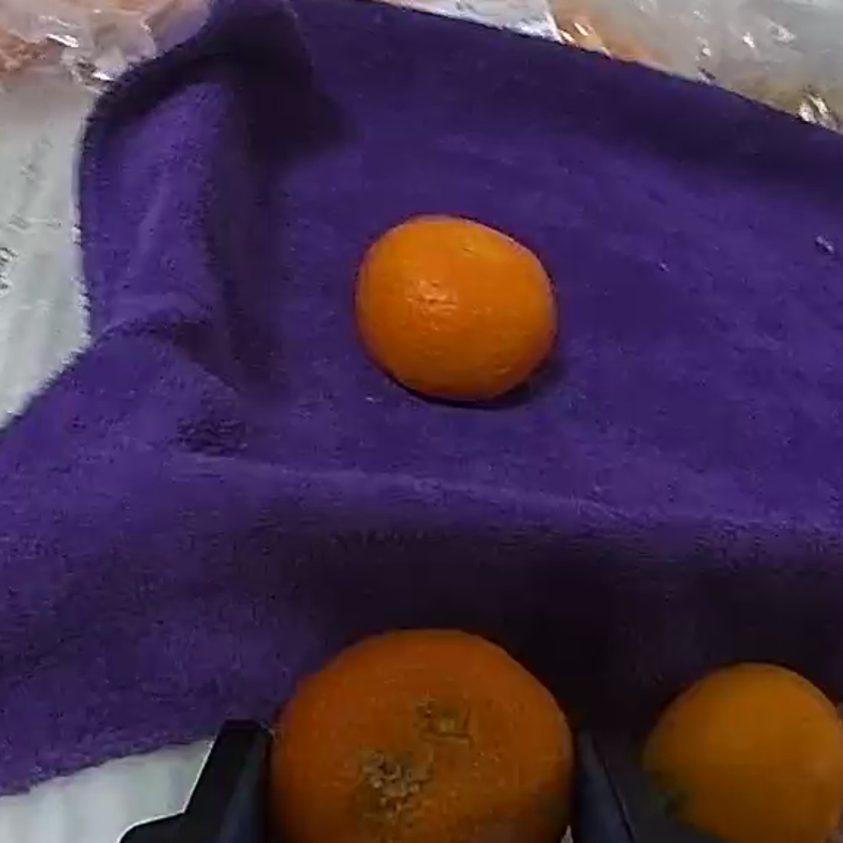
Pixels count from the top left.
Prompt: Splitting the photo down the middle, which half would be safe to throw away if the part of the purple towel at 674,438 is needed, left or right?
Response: left

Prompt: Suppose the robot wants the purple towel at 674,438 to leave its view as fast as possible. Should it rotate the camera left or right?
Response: left

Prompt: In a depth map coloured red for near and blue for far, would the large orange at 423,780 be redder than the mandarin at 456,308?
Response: yes

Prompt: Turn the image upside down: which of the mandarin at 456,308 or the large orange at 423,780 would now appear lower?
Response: the mandarin

